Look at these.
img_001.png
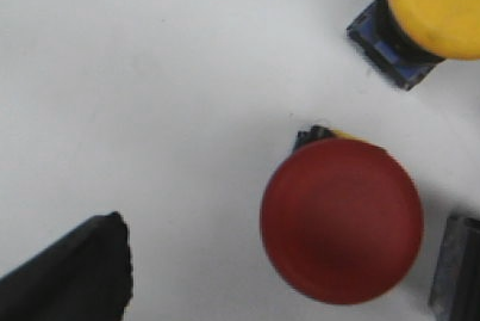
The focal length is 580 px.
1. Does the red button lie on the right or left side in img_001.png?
right
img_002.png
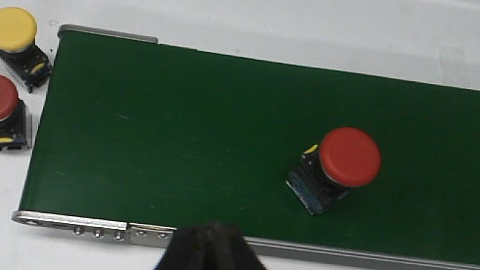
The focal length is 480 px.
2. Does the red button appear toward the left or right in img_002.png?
right
